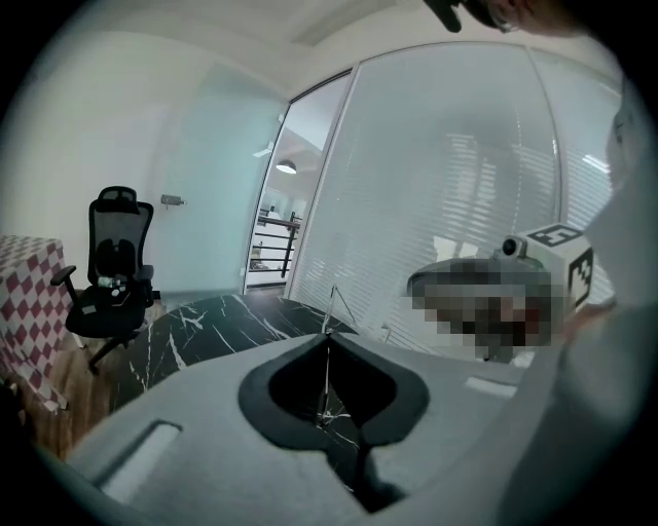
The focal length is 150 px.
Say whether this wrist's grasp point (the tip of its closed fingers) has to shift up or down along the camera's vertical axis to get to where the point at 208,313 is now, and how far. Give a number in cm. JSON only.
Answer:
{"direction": "down", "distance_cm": 14.1}

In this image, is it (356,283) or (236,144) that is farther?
(236,144)

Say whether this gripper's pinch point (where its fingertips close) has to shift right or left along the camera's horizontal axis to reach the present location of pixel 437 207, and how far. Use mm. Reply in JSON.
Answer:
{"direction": "right", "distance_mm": 396}

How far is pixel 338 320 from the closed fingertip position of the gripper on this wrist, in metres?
0.624

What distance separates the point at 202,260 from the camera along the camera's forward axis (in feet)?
4.324

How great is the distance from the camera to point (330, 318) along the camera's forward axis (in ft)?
2.232

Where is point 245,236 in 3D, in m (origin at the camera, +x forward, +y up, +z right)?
(1.588, 0.256, -0.914)

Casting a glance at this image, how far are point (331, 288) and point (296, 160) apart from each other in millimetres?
2168

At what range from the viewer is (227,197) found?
51.40 inches

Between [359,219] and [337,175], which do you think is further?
[337,175]

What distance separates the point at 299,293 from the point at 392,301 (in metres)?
0.575

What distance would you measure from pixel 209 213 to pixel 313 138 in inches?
67.11

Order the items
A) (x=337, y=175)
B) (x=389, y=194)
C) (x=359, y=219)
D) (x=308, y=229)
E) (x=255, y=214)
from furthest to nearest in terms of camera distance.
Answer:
1. (x=255, y=214)
2. (x=308, y=229)
3. (x=337, y=175)
4. (x=359, y=219)
5. (x=389, y=194)

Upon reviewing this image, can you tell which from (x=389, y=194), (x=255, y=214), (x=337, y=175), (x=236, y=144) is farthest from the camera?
(x=255, y=214)

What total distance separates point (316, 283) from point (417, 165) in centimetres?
75.9

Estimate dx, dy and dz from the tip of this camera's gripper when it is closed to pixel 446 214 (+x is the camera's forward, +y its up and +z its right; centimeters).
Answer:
(35.8, 21.9, 41.9)

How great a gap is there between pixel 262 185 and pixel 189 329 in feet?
5.109

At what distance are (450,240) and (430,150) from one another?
38.1cm

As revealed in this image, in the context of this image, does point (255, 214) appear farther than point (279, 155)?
No

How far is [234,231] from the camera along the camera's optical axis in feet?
4.864

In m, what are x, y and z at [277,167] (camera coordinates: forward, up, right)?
(2.010, 1.342, -0.741)

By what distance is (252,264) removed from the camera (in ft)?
6.841

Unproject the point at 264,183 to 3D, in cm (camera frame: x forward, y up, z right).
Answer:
(151.2, 82.9, -68.3)

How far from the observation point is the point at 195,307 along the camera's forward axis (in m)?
0.462

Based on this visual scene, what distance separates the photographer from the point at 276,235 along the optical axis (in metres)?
2.164

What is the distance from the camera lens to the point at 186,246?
1167 mm

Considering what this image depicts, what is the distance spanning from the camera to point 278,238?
2.261 meters
